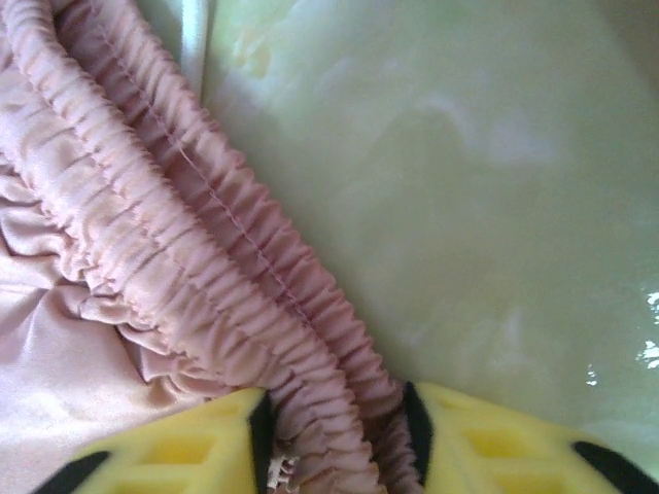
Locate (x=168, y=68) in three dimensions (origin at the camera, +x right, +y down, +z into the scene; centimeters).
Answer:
(-3.6, -3.9, 8.7)

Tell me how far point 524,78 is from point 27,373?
5.13 inches

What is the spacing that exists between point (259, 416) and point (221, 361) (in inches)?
0.53

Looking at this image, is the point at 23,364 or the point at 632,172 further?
the point at 23,364

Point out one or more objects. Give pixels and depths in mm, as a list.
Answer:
- gathered elastic waistband (207, 256): 82 mm

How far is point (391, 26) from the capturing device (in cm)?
7.8

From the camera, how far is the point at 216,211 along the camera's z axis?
8.7cm

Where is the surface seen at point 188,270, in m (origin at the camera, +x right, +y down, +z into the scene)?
(-0.030, 0.005, 0.083)

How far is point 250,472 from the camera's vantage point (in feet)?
0.244

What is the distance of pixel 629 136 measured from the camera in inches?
2.76

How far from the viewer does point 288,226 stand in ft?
0.289

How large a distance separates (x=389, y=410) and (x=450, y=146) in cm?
5.7

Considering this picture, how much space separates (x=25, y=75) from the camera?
0.086 meters

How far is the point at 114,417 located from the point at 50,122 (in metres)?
0.070

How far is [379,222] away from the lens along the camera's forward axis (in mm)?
87

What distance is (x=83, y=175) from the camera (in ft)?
0.278

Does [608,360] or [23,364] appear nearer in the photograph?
[608,360]
